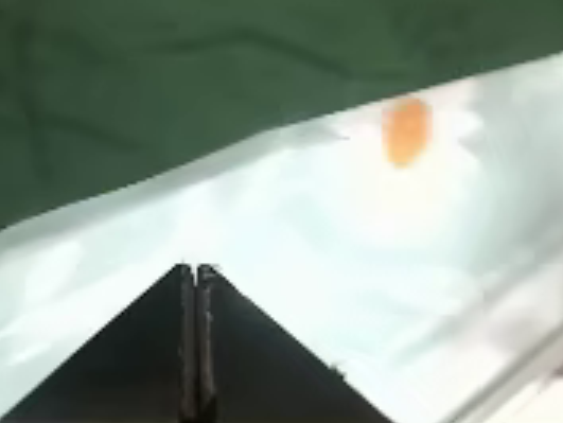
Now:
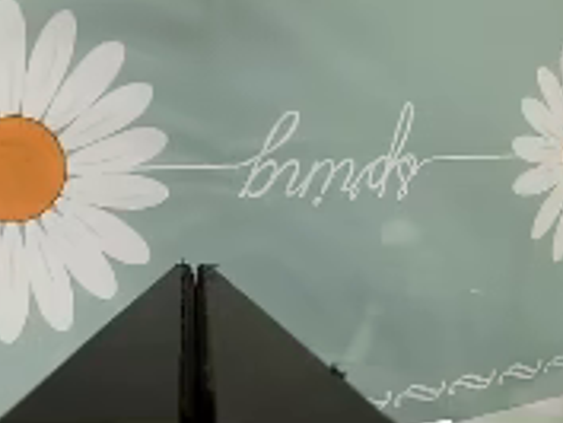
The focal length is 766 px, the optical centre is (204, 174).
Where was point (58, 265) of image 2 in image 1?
out of view
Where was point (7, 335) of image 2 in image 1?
out of view
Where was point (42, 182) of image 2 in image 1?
out of view
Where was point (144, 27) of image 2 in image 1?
out of view
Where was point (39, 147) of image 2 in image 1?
out of view
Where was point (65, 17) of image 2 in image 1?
out of view
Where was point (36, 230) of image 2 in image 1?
out of view
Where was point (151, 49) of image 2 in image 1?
out of view
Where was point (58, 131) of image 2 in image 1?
out of view
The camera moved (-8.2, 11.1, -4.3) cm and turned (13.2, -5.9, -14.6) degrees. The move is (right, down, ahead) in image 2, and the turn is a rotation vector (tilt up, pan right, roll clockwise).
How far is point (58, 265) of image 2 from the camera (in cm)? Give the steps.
In image 1: out of view, so can't triangulate
Estimated depth ≈ 28.4 cm
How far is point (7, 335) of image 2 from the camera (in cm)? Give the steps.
In image 1: out of view, so can't triangulate
Estimated depth ≈ 27.6 cm
